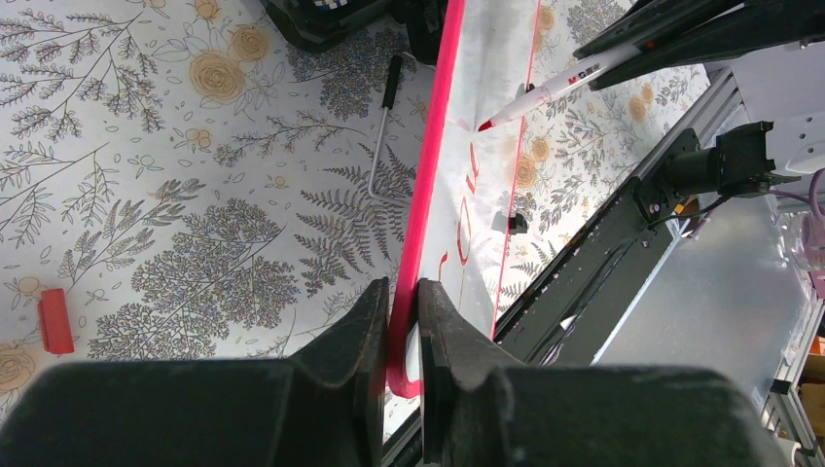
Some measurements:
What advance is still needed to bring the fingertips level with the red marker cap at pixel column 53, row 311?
5.1cm
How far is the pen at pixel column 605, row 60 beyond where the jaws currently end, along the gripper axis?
10.0cm
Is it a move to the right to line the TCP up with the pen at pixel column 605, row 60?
Yes
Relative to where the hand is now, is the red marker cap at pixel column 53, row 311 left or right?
Left
